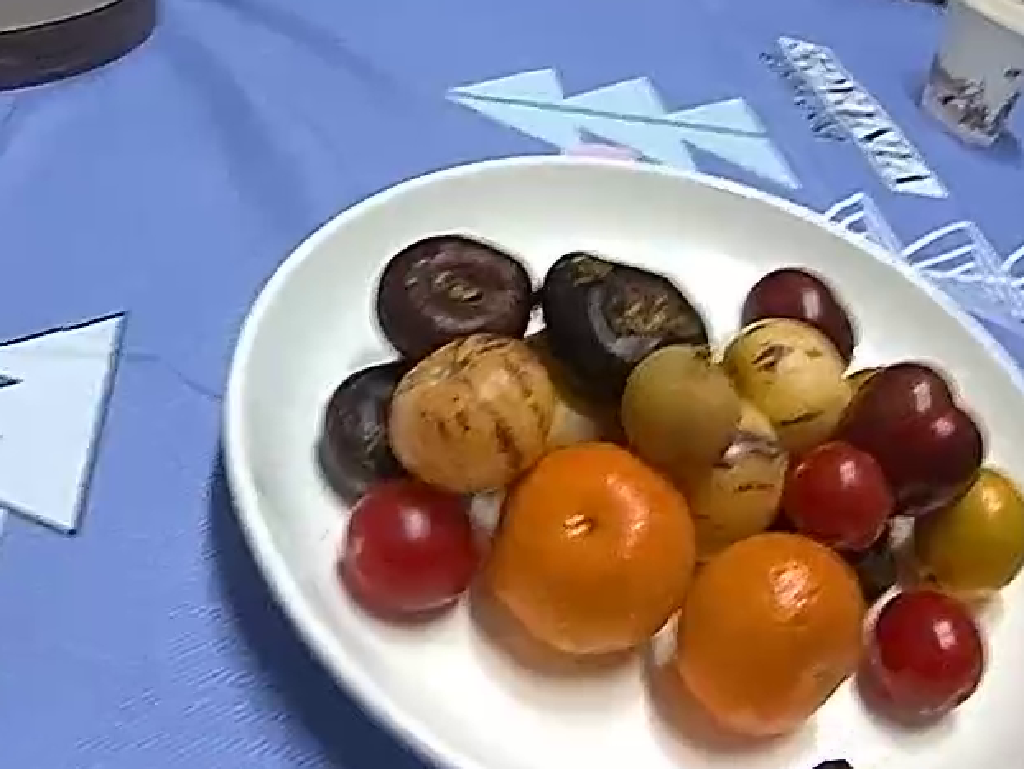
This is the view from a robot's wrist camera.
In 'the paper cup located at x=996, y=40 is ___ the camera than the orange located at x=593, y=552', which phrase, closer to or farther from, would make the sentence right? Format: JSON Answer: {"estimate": "farther from"}
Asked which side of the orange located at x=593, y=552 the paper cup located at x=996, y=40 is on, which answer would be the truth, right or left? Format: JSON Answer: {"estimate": "right"}
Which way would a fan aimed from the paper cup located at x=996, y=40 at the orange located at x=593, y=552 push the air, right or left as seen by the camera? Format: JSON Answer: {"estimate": "left"}
